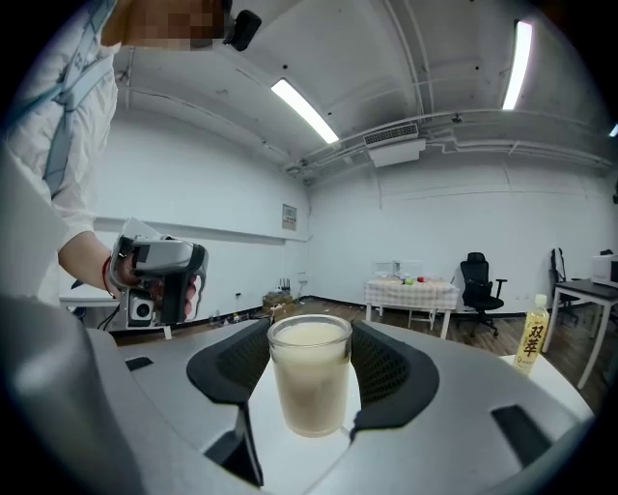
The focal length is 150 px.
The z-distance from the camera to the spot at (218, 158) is 1953 mm.
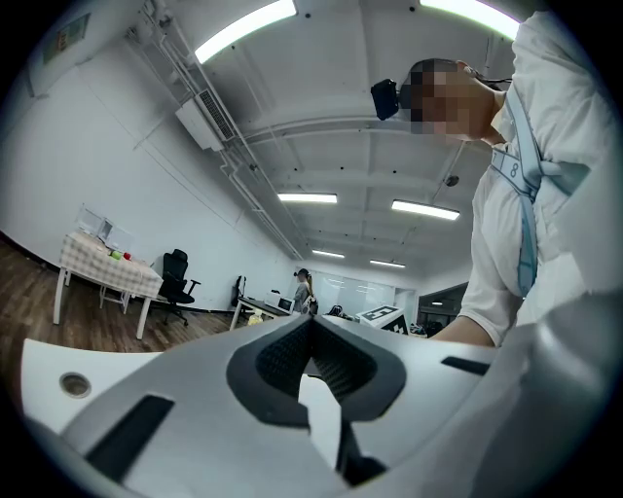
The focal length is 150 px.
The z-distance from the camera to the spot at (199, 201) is 2466 mm.
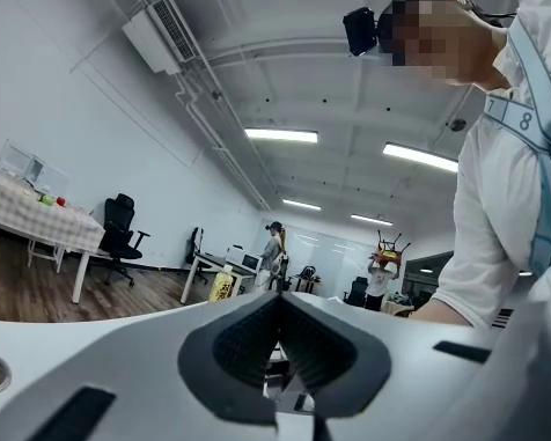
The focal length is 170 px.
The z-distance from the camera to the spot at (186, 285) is 2362 mm.
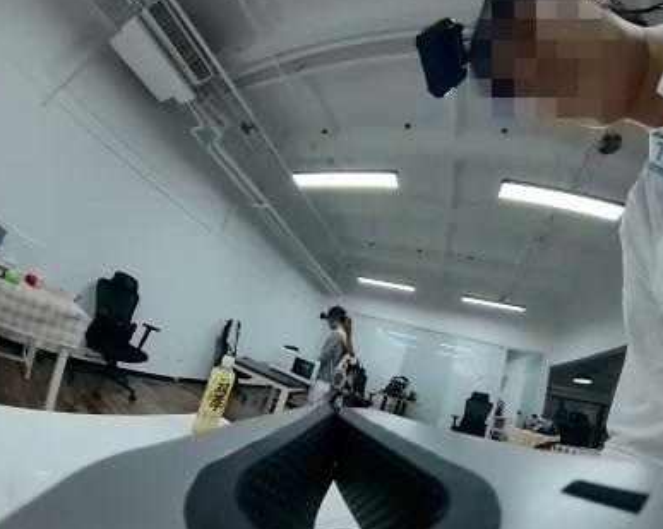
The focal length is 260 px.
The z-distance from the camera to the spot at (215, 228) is 3595 mm.
